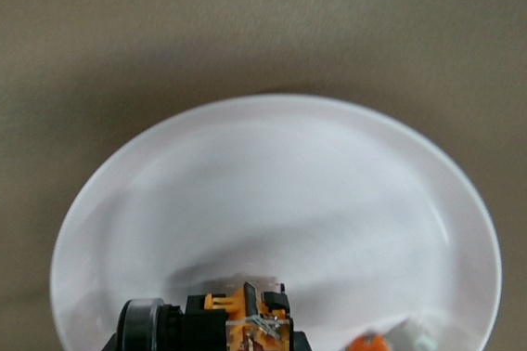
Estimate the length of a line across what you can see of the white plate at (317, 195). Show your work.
Actual size ≈ 16.4 cm
Edge pixels: (60, 230), (495, 237)
Apparent size = sqrt((495 - 60)^2 + (237 - 230)^2) = 435 px
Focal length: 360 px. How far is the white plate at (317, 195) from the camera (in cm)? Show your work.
Depth = focal length * actual size / apparent size = 360 * 16.4 / 435 = 13.6 cm
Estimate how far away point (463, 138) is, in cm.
13.8
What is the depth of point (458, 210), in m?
0.138
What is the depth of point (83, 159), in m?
0.146
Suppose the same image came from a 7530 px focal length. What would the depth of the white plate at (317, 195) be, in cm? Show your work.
Depth = focal length * actual size / apparent size = 7530 * 16.4 / 435 = 283.9 cm
